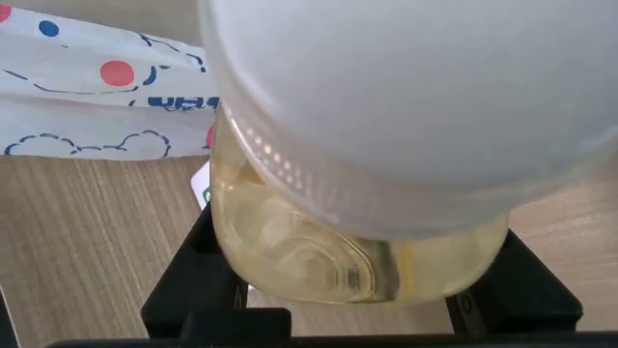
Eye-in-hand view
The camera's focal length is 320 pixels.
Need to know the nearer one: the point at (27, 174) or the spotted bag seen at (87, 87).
The spotted bag seen at (87, 87).
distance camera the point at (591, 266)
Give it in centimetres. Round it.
Close to 36 centimetres.
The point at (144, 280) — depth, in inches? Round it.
About 8 inches from the camera.
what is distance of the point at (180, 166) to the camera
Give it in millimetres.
That's 243 millimetres.
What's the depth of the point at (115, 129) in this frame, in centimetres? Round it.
The point at (115, 129) sits about 18 centimetres away.
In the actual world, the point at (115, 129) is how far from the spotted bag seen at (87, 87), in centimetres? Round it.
Looks like 4 centimetres.
